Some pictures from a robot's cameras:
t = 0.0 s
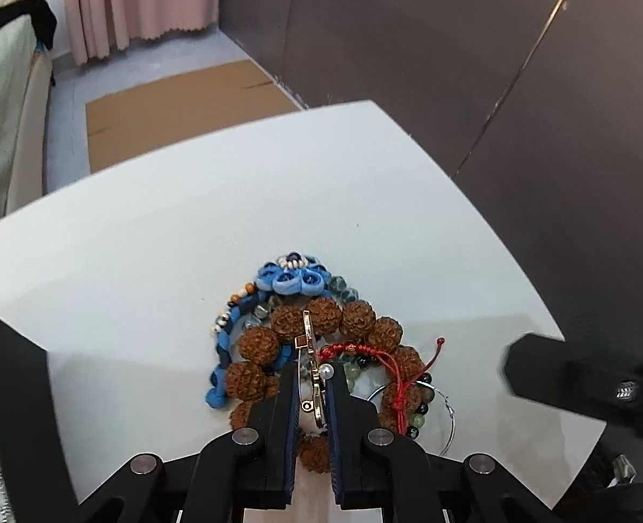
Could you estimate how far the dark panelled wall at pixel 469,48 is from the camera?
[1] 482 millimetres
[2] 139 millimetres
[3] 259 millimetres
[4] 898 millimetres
1
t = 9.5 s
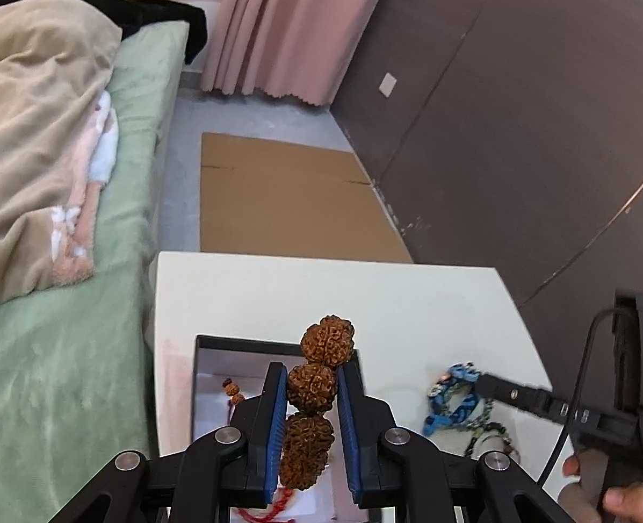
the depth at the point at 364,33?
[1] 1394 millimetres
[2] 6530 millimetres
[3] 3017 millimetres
1
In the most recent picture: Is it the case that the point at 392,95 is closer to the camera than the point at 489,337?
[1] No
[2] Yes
1
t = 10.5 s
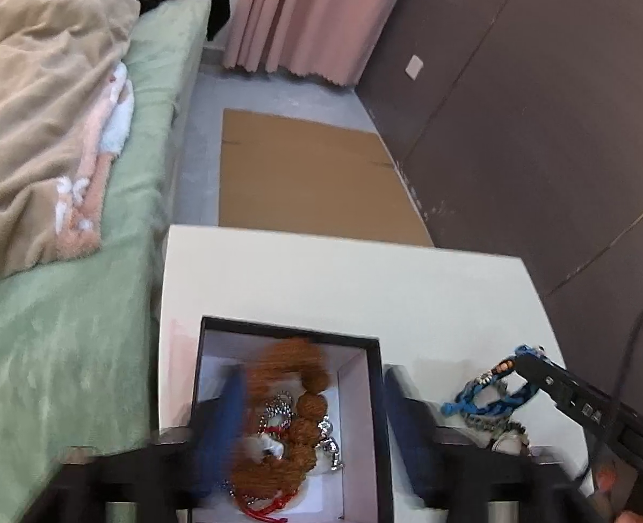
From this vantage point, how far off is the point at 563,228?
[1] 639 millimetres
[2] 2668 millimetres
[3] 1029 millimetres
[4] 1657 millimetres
1
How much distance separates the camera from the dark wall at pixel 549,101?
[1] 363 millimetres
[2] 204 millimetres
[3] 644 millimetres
3
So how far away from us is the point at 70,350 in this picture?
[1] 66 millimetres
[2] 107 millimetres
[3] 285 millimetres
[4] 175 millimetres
4
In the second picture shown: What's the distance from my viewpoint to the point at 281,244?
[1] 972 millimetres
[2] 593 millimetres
1
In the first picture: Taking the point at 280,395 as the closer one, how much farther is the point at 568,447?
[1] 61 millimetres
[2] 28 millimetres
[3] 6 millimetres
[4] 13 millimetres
1
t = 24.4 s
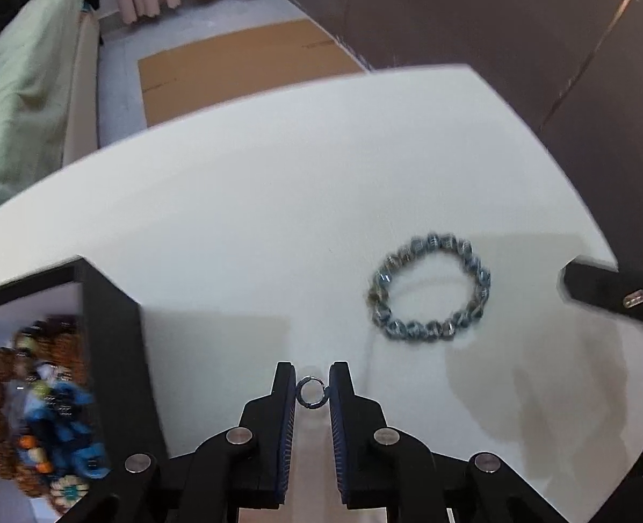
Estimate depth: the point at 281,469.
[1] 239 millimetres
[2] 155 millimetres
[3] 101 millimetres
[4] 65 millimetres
4
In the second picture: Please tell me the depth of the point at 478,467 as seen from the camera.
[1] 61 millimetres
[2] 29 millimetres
1
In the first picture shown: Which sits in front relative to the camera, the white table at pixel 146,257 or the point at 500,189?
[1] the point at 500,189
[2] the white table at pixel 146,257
2
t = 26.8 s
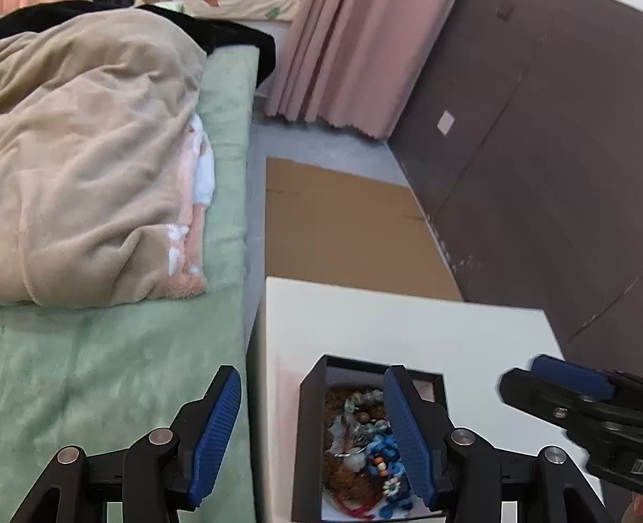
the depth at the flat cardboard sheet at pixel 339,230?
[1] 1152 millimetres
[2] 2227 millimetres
1
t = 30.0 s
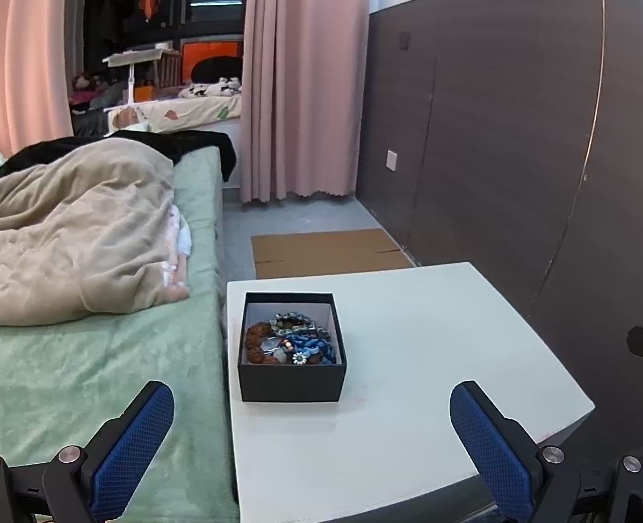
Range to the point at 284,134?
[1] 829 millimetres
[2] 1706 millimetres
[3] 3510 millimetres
2
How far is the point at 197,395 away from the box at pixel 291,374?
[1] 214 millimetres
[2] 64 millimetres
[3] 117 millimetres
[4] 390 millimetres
3
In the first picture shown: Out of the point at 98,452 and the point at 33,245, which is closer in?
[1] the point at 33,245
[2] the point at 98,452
2
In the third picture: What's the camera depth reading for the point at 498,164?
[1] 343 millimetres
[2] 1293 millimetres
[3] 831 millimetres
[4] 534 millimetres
3
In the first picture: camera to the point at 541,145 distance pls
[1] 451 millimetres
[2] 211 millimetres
1
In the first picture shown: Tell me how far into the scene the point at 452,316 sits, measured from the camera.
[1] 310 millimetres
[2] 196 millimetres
2
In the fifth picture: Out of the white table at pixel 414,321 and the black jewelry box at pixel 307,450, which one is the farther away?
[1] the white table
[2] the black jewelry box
1
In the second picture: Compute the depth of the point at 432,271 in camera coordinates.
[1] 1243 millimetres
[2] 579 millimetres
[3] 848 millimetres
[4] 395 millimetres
4
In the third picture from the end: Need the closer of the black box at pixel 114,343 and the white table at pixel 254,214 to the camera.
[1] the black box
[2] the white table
1
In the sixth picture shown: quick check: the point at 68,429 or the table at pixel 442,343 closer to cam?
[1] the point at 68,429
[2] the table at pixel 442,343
1
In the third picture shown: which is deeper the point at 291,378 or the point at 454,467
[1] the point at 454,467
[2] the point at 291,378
2
